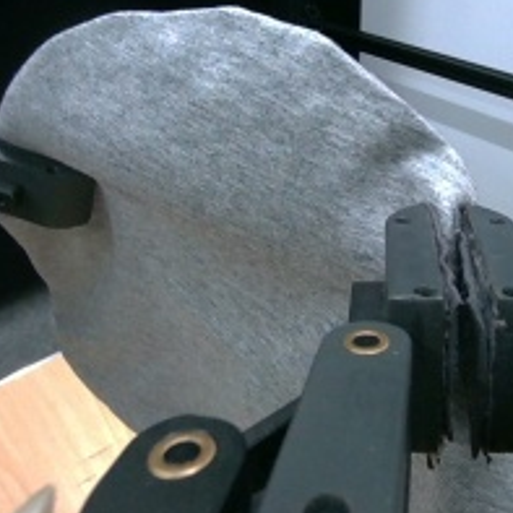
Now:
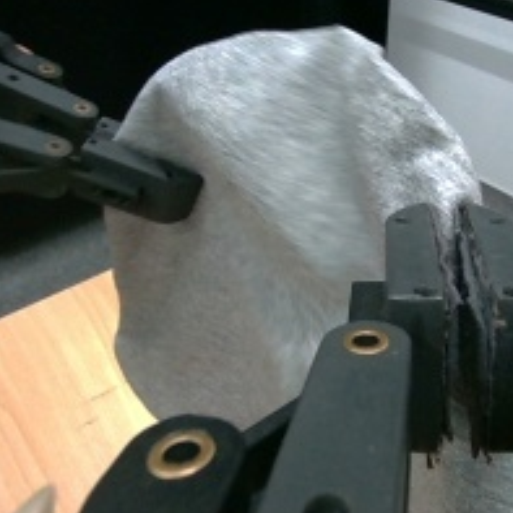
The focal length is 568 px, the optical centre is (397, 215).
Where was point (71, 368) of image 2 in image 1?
[69, 429]
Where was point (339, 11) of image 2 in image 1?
hidden
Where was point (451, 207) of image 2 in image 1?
moved
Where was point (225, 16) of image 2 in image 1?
hidden
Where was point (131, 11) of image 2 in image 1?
hidden
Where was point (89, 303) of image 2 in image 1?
hidden
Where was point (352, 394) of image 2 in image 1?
on the gripper
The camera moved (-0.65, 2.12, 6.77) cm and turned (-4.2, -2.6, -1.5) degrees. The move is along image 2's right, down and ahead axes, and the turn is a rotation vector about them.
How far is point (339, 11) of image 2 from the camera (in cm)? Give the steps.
In image 1: hidden, so can't triangulate
Estimated depth ≈ 144.4 cm
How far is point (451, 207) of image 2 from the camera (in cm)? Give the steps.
In image 1: it moved, so can't triangulate
Estimated depth ≈ 12.3 cm
